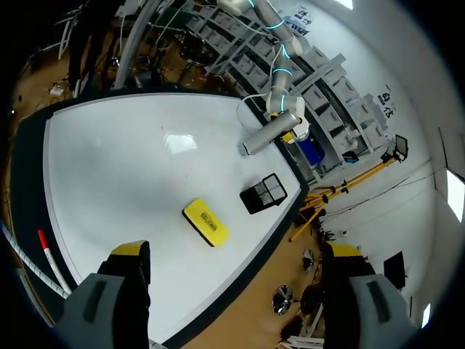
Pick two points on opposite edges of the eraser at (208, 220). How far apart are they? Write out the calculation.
Actual size ~ 5.2 cm
Edge pixels: (197, 231), (215, 215)
Size in pixels = sqrt((215 - 197)**2 + (231 - 215)**2) = 24 px
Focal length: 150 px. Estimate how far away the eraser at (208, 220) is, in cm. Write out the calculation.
Distance from the camera = focal length * actual size / size in pixels = 150 * 5.2 / 24 = 32.5 cm
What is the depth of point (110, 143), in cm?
25.5
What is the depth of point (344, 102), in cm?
132.9
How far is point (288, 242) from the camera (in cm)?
172.3
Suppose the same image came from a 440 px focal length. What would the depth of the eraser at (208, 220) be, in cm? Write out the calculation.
Distance from the camera = focal length * actual size / size in pixels = 440 * 5.2 / 24 = 95.3 cm
